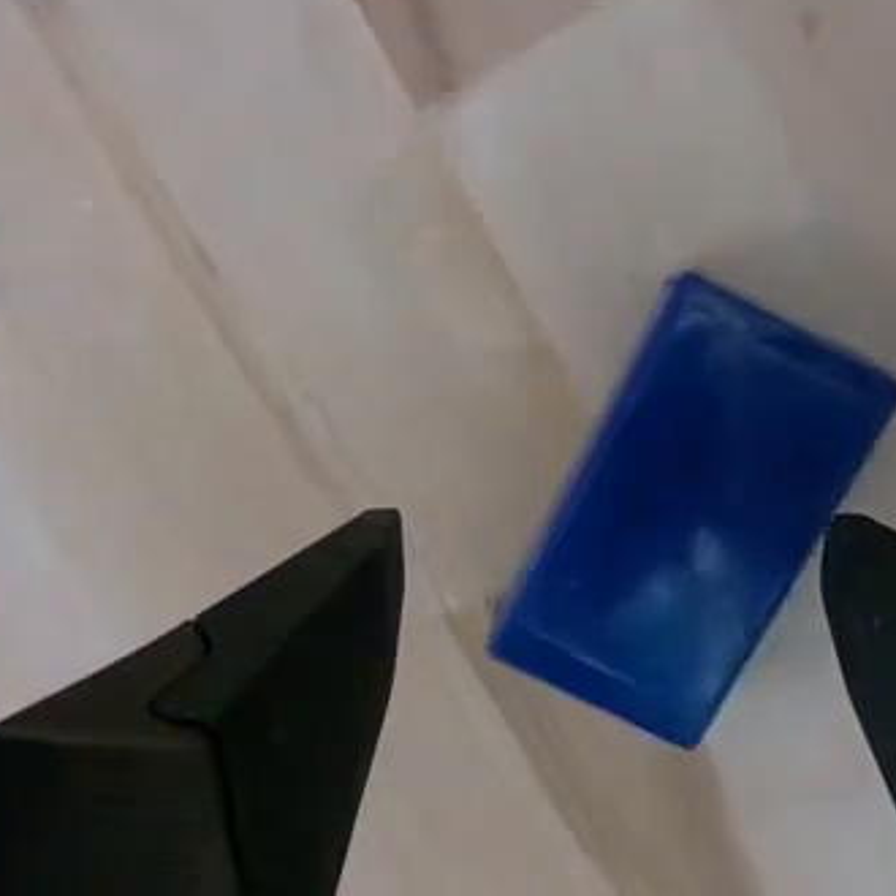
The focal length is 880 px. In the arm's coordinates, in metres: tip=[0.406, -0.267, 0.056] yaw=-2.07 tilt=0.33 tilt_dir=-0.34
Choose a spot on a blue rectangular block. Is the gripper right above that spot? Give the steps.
Blue rectangular block: at (693, 506)
Going straight down, the gripper lands at: (610, 544)
Error right in the picture ≈ 0.012 m
Error up in the picture ≈ 0.005 m
Picture right, in the arm's axes = (cos(yaw), sin(yaw)) = (cos(-2.07), sin(-2.07)) = (-0.479, -0.878)
Picture up, in the arm's axes = (-sin(yaw), cos(yaw)) = (0.878, -0.479)
Move = error right · picture right + error up · picture up = 0.012 · (-0.479, -0.878) + 0.005 · (0.878, -0.479) = (-0.001, -0.013) m
Target = tip + move = (0.406, -0.267) + (-0.001, -0.013) = (0.405, -0.280) m
Length of the move = √((-0.001)² + (-0.013)²) = 0.013 m
Lined up (within 0.02 m)? 0.013 < 0.02, so yes
